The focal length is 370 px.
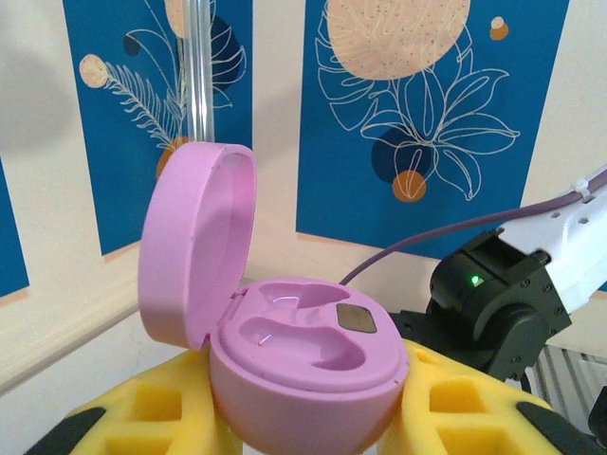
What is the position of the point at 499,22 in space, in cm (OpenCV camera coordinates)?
(30.6, -31.9, 57.8)

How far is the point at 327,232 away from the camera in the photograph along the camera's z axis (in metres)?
0.796

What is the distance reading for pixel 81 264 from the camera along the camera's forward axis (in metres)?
0.630

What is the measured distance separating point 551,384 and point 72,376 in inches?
29.13

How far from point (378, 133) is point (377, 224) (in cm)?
17.7

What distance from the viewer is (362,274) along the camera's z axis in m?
0.790

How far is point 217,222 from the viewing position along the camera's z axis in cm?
9.5

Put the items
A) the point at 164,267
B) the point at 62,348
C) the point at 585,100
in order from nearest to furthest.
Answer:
the point at 164,267
the point at 585,100
the point at 62,348

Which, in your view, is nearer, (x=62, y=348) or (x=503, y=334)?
(x=503, y=334)

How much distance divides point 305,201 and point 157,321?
0.735 m

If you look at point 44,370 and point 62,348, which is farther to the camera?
point 62,348

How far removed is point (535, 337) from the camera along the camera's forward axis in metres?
0.235

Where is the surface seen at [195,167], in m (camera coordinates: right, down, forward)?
(-0.020, -0.011, 0.067)

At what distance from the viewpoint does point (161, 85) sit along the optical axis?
0.731 m

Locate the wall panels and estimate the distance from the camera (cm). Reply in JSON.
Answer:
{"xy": [541, 85], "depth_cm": 57.8}

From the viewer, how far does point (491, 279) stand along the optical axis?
0.829 ft

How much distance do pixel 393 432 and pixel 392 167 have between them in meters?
0.672

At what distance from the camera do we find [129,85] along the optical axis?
661 millimetres

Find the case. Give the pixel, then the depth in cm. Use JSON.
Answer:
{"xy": [303, 364], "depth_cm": 6.2}
